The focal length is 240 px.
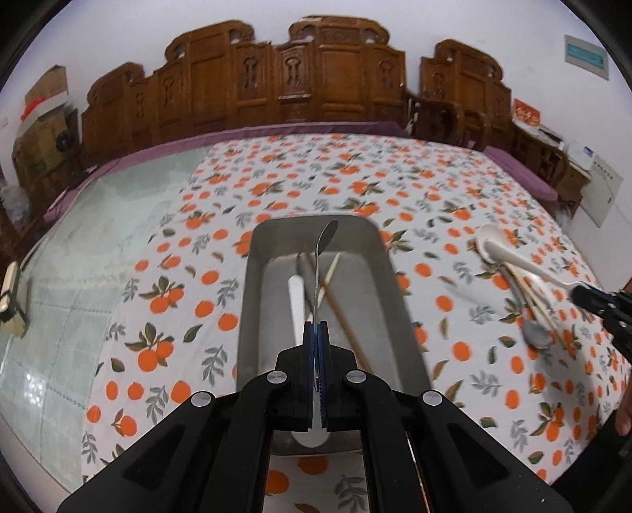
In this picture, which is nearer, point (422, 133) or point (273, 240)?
point (273, 240)

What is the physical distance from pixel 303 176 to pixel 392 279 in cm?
28.6

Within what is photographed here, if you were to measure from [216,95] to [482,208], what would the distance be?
50.99 inches

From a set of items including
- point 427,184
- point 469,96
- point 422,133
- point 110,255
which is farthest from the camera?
point 469,96

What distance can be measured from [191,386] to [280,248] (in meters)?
0.168

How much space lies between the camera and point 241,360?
148 mm

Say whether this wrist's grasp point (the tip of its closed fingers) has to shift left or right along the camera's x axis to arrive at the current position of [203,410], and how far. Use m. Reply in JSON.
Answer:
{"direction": "left", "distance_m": 0.033}

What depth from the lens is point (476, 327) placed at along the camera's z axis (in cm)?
20.9

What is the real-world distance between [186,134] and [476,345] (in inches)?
57.96

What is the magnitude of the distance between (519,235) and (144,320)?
0.571 metres

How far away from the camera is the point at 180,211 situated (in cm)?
35.0

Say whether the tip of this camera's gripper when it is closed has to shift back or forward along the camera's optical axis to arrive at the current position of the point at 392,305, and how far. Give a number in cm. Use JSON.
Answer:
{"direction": "forward", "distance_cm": 6.8}

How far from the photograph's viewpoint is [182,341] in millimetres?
202

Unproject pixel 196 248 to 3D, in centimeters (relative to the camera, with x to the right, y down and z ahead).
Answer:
(-15.5, -2.7, 28.9)

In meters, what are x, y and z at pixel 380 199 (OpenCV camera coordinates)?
(0.103, -0.108, 0.361)

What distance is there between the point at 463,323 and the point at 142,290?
1.207 ft

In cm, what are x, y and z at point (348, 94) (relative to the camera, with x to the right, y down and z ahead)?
(17.1, -88.5, 100.0)

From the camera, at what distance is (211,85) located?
36.22 inches

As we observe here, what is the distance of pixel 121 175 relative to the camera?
1.723ft

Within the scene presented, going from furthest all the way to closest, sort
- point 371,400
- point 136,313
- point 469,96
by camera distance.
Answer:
point 469,96 → point 136,313 → point 371,400

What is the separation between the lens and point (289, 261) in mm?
267

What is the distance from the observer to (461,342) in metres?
0.199

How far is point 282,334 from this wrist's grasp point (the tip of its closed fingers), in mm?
88

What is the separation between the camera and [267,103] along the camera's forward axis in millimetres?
1012

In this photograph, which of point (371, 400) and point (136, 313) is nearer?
point (371, 400)

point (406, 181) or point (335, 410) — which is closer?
point (335, 410)

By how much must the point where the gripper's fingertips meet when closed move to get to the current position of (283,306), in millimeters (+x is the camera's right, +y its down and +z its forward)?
(-30, 2, 99)
